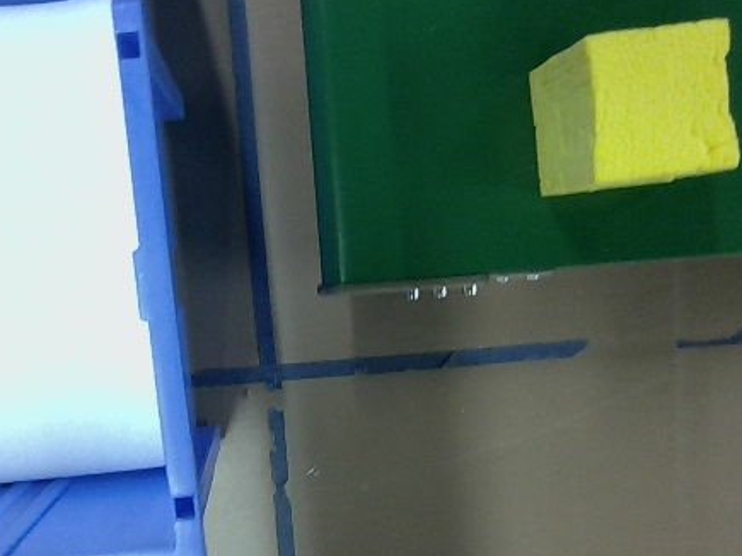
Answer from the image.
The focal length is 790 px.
Which side edge of the image, left or right, would the block at 628,104 reach first if pushed sideways along the shortest route out?

right

Which direction, right or left, would a camera pan that heads toward the block at 628,104?

right

